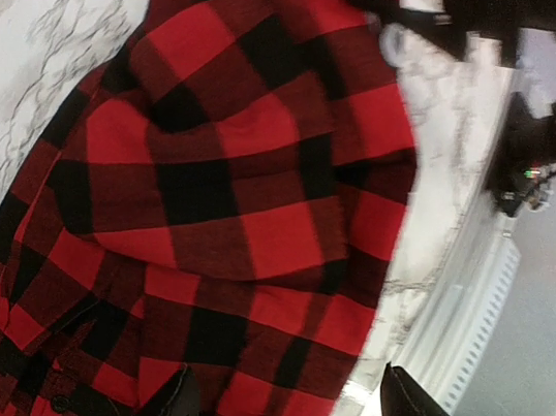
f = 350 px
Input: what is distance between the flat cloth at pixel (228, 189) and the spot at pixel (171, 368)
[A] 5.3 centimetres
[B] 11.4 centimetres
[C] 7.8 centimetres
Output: B
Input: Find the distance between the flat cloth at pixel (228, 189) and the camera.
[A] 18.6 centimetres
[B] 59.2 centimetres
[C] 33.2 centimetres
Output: A
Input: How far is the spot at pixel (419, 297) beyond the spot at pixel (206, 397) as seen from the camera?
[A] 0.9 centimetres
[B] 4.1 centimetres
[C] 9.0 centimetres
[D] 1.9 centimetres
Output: C
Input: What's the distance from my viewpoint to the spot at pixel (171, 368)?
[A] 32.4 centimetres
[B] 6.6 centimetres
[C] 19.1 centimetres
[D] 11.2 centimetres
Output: C
